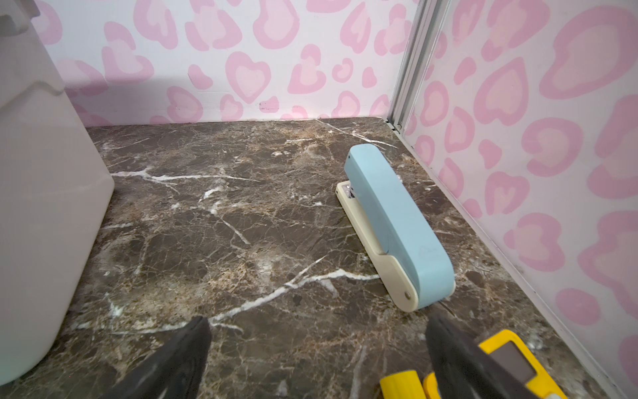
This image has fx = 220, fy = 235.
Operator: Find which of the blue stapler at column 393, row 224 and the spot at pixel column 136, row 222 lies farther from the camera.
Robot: The spot at pixel column 136, row 222 is farther.
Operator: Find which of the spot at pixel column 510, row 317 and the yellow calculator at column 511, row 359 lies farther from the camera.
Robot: The spot at pixel column 510, row 317 is farther.
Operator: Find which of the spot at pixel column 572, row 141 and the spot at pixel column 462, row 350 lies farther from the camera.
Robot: The spot at pixel column 572, row 141 is farther.
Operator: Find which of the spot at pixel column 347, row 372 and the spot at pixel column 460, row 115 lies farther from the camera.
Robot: The spot at pixel column 460, row 115 is farther.
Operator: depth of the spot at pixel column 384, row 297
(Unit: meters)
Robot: 0.195 meters or so.
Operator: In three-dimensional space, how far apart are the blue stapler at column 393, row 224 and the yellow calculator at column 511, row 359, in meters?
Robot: ~0.116 meters
